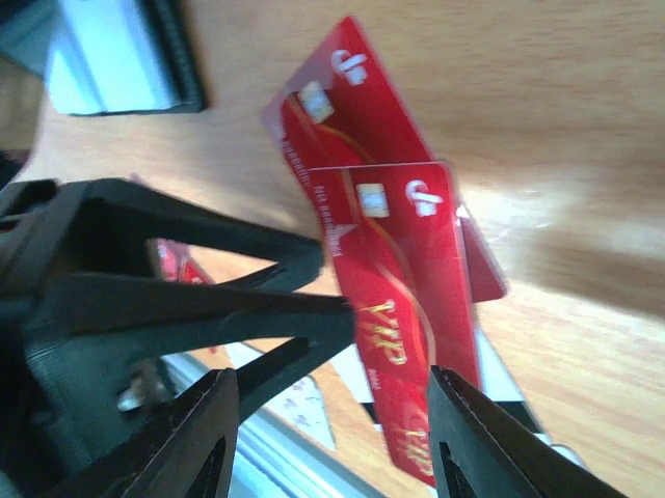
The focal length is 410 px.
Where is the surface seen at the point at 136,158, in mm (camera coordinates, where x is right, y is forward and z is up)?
(-109, 229, 50)

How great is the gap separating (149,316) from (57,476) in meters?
0.047

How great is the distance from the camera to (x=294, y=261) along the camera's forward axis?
0.502 ft

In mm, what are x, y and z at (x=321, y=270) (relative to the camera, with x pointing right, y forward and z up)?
(-3, 160, -9)

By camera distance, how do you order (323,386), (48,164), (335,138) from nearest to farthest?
(335,138) < (323,386) < (48,164)

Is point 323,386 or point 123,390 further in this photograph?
point 323,386

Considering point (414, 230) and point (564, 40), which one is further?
point (414, 230)

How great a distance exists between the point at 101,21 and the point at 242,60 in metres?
0.071

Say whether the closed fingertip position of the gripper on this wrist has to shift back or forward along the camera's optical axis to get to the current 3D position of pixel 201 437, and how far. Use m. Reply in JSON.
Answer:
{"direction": "back", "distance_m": 0.020}

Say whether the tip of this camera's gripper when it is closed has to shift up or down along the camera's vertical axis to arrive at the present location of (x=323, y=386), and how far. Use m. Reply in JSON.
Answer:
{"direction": "down", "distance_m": 0.038}

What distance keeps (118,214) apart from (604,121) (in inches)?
5.18

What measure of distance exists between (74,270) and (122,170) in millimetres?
166

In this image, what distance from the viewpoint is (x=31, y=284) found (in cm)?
8.7

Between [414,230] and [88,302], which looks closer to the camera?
[88,302]

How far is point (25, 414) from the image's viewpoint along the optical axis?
0.293 feet

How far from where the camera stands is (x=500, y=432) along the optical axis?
0.064m

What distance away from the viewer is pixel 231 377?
9.6 cm

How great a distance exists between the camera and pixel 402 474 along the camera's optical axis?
19.9cm

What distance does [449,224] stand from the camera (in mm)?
112

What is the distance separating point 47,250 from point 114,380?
0.037 m

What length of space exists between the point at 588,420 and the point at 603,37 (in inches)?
3.85

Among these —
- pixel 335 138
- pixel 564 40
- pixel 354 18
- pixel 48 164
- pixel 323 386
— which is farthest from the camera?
pixel 48 164

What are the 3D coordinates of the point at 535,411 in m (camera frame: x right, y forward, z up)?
(0.063, 0.123, -0.051)

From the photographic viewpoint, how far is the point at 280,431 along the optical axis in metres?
0.293

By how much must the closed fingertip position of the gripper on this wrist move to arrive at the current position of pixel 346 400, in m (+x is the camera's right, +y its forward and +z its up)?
(0.008, 0.105, -0.042)

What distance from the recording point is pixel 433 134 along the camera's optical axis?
0.103m

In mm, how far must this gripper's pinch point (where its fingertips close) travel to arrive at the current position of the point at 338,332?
29
